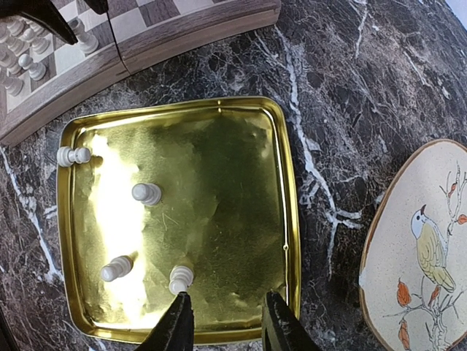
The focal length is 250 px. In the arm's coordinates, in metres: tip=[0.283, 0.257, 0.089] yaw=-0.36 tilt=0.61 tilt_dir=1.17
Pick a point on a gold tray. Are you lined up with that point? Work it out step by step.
Gold tray: at (216, 155)
Where the gripper would land if lowered straight down: (224, 267)
Offset right in the image ≈ -0.007 m
Offset up in the image ≈ 0.080 m
Image right, in the arm's axes = (cos(yaw), sin(yaw)) = (cos(-0.36), sin(-0.36)) = (0.936, -0.352)
Image up, in the arm's axes = (-sin(yaw), cos(yaw)) = (0.352, 0.936)
Move = offset right · image right + offset up · image up = -0.007 · (0.936, -0.352) + 0.080 · (0.352, 0.936) = (0.022, 0.077) m
Target = tip + move = (0.283, 0.257) + (0.022, 0.077) = (0.305, 0.334) m
Distance to move = √(0.022² + 0.077²) = 0.080 m
Lined up (within 0.02 m)? 0.080 ≥ 0.02, so no
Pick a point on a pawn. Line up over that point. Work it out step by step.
Pawn: at (148, 194)
Where the gripper would land if lowered straight down: (224, 267)
Offset right in the image ≈ -0.049 m
Offset up in the image ≈ 0.050 m
Image right, in the arm's axes = (cos(yaw), sin(yaw)) = (cos(-0.36), sin(-0.36)) = (0.936, -0.352)
Image up, in the arm's axes = (-sin(yaw), cos(yaw)) = (0.352, 0.936)
Move = offset right · image right + offset up · image up = -0.049 · (0.936, -0.352) + 0.050 · (0.352, 0.936) = (-0.028, 0.064) m
Target = tip + move = (0.283, 0.257) + (-0.028, 0.064) = (0.255, 0.321) m
Distance to move = √((-0.028)² + 0.064²) = 0.070 m
Lined up before the move (within 0.02 m)? 0.070 ≥ 0.02, so no
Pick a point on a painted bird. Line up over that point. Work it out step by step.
Painted bird: at (432, 245)
Where the gripper would land if lowered straight down: (224, 267)
Offset right in the image ≈ 0.181 m
Offset up in the image ≈ 0.002 m
Image right, in the arm's axes = (cos(yaw), sin(yaw)) = (cos(-0.36), sin(-0.36)) = (0.936, -0.352)
Image up, in the arm's axes = (-sin(yaw), cos(yaw)) = (0.352, 0.936)
Move = offset right · image right + offset up · image up = 0.181 · (0.936, -0.352) + 0.002 · (0.352, 0.936) = (0.170, -0.062) m
Target = tip + move = (0.283, 0.257) + (0.170, -0.062) = (0.453, 0.195) m
Distance to move = √(0.170² + (-0.062)²) = 0.181 m
Lined up before the move (within 0.02 m)? 0.181 ≥ 0.02, so no
